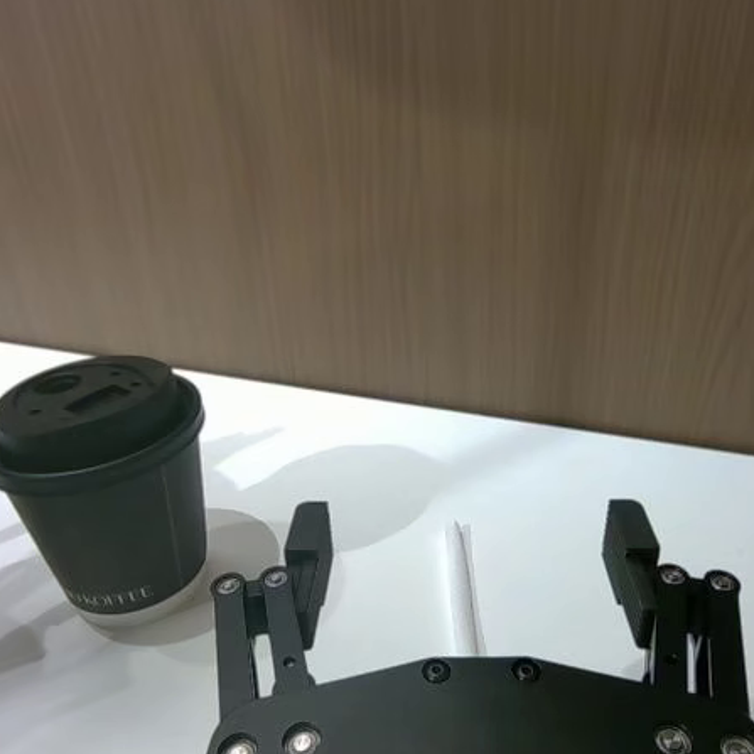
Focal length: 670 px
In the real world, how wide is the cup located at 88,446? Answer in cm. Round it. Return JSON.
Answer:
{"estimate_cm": 8}
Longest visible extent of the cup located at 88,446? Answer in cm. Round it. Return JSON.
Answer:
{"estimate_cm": 12}
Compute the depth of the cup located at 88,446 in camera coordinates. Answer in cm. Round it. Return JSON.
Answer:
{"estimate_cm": 25}
